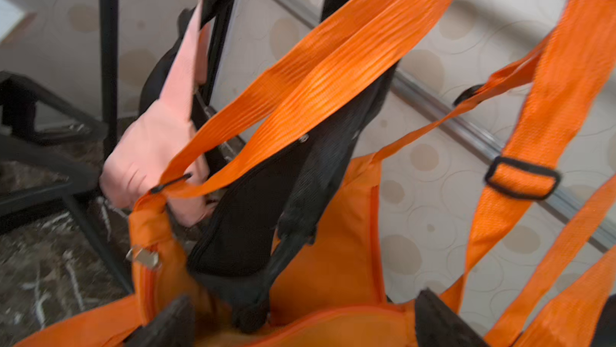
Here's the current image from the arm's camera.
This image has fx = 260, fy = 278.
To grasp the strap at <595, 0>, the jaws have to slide right.
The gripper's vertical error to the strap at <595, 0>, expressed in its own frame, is 4 in up.
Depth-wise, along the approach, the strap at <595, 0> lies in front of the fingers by 3 in.
